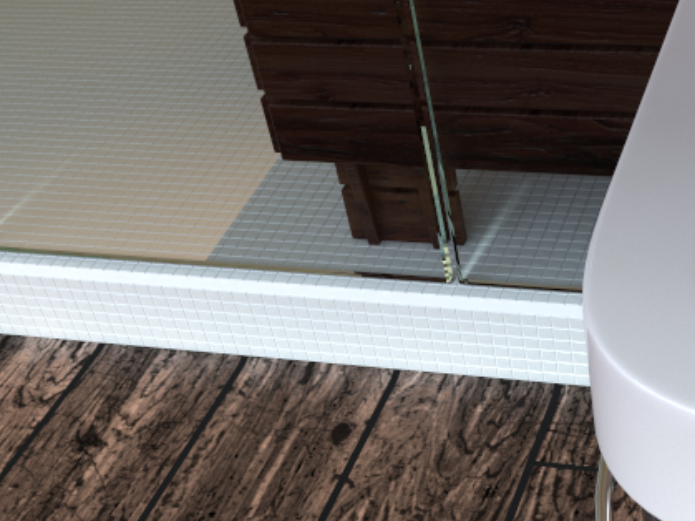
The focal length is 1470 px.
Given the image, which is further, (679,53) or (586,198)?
(586,198)

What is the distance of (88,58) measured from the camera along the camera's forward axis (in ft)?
5.69

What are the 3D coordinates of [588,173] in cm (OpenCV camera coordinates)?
(26, -10, 161)

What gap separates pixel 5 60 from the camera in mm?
1777

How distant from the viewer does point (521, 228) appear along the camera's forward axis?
1.69m

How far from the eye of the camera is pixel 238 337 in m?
1.94

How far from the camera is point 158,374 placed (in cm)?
196

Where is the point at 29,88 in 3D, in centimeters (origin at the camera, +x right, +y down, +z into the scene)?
(-37, -20, 180)

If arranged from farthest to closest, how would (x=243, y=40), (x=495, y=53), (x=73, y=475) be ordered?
(x=73, y=475) → (x=243, y=40) → (x=495, y=53)

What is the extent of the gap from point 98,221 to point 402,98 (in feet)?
1.61

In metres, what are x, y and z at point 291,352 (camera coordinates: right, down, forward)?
(-0.07, 0.12, 1.93)

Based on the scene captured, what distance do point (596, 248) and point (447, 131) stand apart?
0.94 meters

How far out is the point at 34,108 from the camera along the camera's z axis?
5.96 feet

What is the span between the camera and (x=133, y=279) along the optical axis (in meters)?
1.94

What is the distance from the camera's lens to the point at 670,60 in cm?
84

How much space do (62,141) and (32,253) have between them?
234 mm

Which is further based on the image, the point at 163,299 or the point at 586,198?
the point at 163,299

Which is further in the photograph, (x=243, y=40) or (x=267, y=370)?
(x=267, y=370)

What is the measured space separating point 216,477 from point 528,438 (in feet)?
1.24

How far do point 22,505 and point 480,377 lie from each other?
576mm

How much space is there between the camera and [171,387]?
6.35 feet

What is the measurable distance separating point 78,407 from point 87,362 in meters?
0.09

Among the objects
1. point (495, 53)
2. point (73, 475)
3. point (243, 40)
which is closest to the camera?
point (495, 53)
